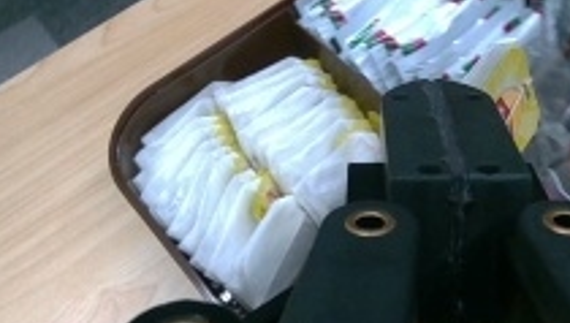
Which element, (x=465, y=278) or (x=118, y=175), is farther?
(x=118, y=175)

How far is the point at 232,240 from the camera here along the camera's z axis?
28.9 cm

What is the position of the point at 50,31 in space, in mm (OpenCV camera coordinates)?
(-513, -292, 1407)

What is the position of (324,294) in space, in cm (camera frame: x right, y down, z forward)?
(0.5, 1.5, 6.6)

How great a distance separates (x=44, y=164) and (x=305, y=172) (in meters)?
0.168

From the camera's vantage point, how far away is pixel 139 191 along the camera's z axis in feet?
0.995

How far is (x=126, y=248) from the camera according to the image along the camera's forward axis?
341mm

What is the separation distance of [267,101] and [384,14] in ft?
0.267

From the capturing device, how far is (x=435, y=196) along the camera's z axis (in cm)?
8.5

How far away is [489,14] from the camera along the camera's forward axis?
0.304 m

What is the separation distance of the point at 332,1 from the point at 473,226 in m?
0.269

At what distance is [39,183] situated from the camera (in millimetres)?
371

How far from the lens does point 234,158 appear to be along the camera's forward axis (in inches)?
12.53

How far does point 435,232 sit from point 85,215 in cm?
30.0

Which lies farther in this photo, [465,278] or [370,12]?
[370,12]

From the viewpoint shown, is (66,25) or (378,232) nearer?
(378,232)

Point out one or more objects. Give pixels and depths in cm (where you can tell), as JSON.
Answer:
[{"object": "yellow packet", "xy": [514, 82]}, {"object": "brown compartment tray", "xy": [131, 131], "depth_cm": 31.3}]

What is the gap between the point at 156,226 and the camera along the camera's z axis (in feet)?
0.897
